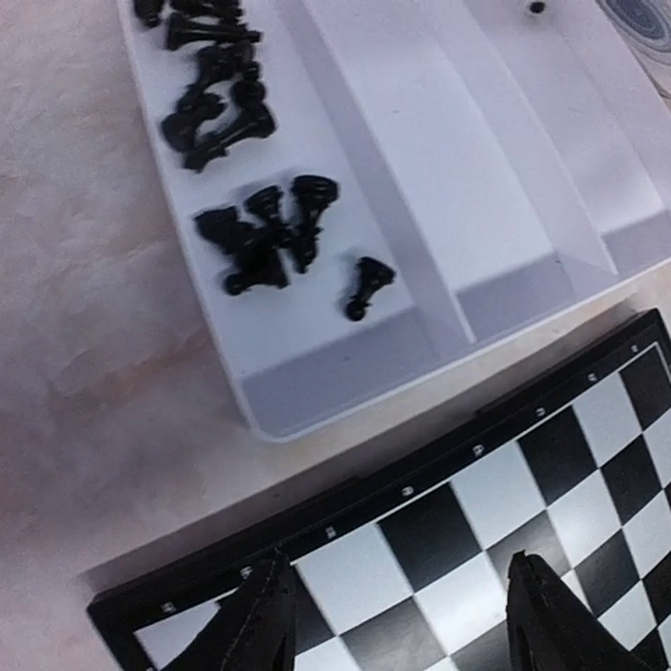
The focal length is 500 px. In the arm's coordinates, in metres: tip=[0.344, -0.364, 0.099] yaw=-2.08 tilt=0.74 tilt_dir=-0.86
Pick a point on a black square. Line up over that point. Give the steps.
Black square: at (428, 534)
Spot straight below the gripper: (337, 531)
Offset right in the picture ≈ 0.033 m
Offset up in the picture ≈ -0.003 m
Picture right, in the arm's axes = (cos(yaw), sin(yaw)) = (cos(-2.08), sin(-2.08)) = (-0.487, -0.873)
Picture up, in the arm's axes = (-sin(yaw), cos(yaw)) = (0.873, -0.487)
Move = offset right × picture right + offset up × picture up = 0.033 × (-0.487, -0.873) + (-0.003) × (0.873, -0.487) = (-0.019, -0.027) m
Target = tip + move = (0.344, -0.364) + (-0.019, -0.027) = (0.325, -0.391) m
Distance to move = √((-0.019)² + (-0.027)²) = 0.033 m
Lined up before moving (within 0.02 m)? 0.033 ≥ 0.02, so no
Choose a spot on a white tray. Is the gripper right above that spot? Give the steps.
White tray: at (512, 164)
Spot straight below the gripper: (337, 531)
Offset right in the picture ≈ 0.088 m
Offset up in the picture ≈ 0.162 m
Picture right, in the arm's axes = (cos(yaw), sin(yaw)) = (cos(-2.08), sin(-2.08)) = (-0.487, -0.873)
Picture up, in the arm's axes = (-sin(yaw), cos(yaw)) = (0.873, -0.487)
Move = offset right × picture right + offset up × picture up = 0.088 × (-0.487, -0.873) + 0.162 × (0.873, -0.487) = (0.099, -0.156) m
Target = tip + move = (0.344, -0.364) + (0.099, -0.156) = (0.443, -0.520) m
Distance to move = √(0.099² + (-0.156)²) = 0.185 m
Lined up (within 0.02 m)? 0.185 ≥ 0.02, so no
